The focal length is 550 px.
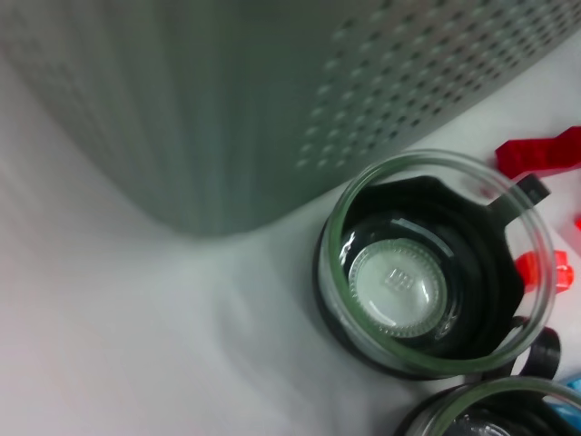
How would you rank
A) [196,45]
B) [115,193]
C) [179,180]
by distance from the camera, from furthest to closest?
[115,193]
[179,180]
[196,45]

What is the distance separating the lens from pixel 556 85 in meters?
0.265

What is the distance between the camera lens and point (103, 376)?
195mm

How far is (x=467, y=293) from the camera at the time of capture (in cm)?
21.2

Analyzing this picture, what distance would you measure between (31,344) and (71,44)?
0.399ft

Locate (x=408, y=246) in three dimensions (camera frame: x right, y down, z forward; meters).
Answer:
(0.049, 0.010, 0.221)

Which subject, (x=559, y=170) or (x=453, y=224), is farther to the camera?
(x=559, y=170)

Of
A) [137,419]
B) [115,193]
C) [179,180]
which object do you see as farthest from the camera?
[115,193]

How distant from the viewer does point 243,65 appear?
0.110 metres

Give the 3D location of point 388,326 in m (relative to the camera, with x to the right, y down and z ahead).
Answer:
(0.039, 0.040, 0.211)

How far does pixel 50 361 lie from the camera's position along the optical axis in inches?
7.66

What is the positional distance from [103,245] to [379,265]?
107 mm

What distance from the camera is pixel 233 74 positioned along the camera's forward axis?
111 mm

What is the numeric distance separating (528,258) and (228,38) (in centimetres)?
14.2

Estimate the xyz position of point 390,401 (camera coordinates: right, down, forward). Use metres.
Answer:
(0.039, 0.065, 0.203)

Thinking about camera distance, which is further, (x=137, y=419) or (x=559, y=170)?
(x=559, y=170)

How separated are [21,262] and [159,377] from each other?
0.067 m

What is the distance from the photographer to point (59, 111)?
0.635 feet

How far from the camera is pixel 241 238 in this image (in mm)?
219

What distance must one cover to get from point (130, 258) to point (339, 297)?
0.085 meters

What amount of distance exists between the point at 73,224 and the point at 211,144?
10.1 cm

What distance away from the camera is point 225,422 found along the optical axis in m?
0.194

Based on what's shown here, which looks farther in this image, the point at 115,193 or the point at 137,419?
the point at 115,193
